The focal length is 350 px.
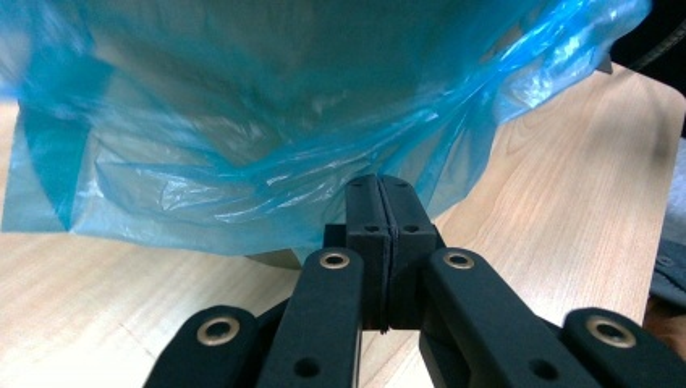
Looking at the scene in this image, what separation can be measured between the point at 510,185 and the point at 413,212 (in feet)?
0.735

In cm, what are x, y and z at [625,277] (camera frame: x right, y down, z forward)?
(19.6, 5.8, 24.2)

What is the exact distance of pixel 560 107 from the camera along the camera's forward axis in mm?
350

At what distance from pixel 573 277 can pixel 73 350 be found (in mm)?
304

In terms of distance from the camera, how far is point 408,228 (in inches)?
3.29

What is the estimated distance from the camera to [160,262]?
0.214 metres

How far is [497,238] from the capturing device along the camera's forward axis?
250mm

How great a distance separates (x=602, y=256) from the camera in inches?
9.87

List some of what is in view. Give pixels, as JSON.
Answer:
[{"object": "film", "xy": [267, 138]}]

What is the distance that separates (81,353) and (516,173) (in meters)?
0.316

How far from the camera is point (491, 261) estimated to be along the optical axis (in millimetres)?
238

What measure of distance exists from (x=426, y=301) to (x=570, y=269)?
216mm

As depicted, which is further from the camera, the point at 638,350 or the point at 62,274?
the point at 62,274

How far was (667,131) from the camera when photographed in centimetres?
34.6

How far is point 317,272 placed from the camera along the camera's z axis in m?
0.070

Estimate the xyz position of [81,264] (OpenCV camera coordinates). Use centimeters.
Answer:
(-15.5, 4.2, 20.7)

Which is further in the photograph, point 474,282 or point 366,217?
point 366,217

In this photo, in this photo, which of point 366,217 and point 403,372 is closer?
point 366,217
